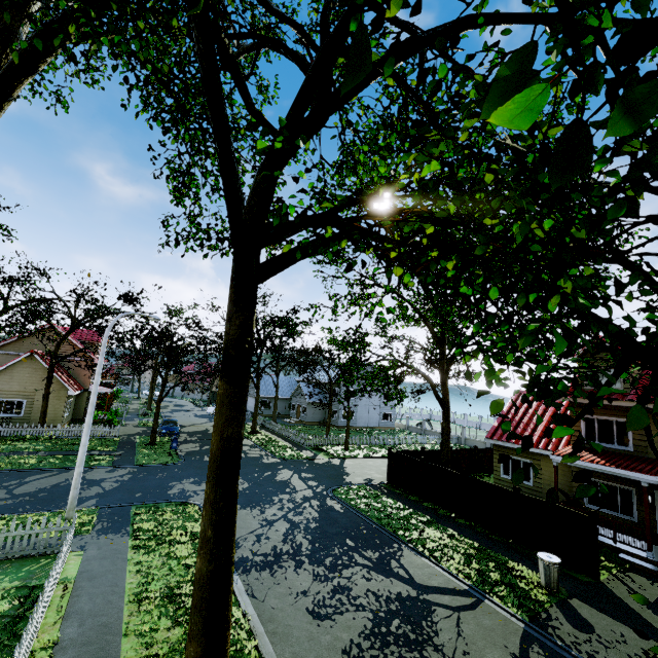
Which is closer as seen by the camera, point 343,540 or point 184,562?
point 184,562

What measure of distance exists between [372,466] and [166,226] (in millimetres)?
22664

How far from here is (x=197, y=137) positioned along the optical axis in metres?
9.56

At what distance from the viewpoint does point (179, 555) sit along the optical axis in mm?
11055

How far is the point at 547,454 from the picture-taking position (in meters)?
18.8

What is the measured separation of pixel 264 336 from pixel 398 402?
21456mm

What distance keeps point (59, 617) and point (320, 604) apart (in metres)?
6.42

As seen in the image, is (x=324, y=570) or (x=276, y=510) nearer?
(x=324, y=570)

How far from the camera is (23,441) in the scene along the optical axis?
931 inches

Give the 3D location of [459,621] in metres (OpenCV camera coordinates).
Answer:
(3.59, 8.06, 9.07)

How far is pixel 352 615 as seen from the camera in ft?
29.3

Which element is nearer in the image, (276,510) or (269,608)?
(269,608)

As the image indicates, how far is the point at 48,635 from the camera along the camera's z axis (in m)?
7.14

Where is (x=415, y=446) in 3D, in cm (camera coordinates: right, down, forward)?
(970, 1314, 3672)

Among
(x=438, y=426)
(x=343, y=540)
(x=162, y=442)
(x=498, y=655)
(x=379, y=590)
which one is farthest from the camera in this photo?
(x=438, y=426)

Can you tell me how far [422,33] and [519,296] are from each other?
25.1 feet

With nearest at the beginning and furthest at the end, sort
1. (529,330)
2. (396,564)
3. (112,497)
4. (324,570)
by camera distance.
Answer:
1. (529,330)
2. (324,570)
3. (396,564)
4. (112,497)

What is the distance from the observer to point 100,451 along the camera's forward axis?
75.9ft

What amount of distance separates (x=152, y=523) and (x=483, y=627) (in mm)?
11904

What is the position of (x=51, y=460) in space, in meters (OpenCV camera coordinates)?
(-17.15, 8.11, 20.36)

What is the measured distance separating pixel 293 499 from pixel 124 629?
10.4 m

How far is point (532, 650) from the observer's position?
825cm

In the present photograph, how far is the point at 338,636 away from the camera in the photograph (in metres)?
8.13
